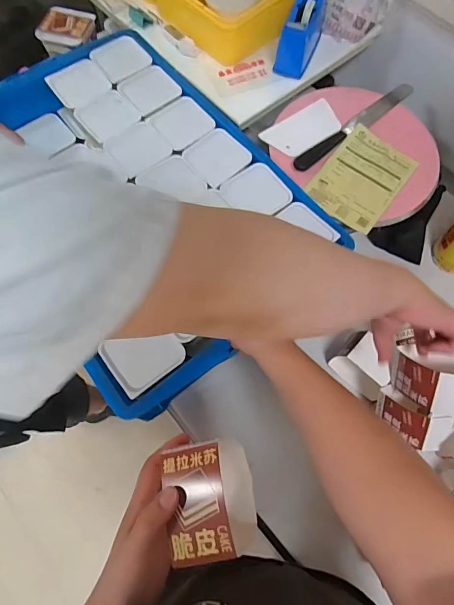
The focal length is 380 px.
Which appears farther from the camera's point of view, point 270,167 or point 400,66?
point 400,66

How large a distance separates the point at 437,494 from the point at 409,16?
2.781ft

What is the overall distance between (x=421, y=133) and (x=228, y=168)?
362 millimetres

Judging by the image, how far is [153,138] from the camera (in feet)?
2.173

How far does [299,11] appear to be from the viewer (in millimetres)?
672

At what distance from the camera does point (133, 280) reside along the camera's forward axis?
206 mm

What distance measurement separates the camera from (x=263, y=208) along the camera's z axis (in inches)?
24.30

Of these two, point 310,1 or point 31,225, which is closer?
point 31,225

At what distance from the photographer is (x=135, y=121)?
26.65 inches

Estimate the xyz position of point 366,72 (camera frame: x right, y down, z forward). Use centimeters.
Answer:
(31.9, -52.4, 87.0)

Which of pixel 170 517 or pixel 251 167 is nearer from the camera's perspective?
pixel 170 517

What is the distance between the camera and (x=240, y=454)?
42.0 cm

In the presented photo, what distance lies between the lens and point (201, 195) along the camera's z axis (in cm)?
62.1

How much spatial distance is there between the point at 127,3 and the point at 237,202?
20.87 inches

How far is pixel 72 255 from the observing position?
0.598ft

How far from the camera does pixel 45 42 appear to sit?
76.1cm

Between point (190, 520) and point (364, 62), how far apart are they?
3.141 feet

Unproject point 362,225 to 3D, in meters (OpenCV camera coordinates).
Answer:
(0.220, -0.126, 0.619)

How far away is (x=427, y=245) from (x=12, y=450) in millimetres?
1468

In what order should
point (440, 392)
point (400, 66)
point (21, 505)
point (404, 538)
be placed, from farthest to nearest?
1. point (21, 505)
2. point (400, 66)
3. point (440, 392)
4. point (404, 538)

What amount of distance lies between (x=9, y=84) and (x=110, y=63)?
0.187 m

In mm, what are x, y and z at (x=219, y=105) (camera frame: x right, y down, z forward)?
(-14, -365, 706)

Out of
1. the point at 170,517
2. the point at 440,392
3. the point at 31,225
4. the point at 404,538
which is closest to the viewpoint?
the point at 31,225
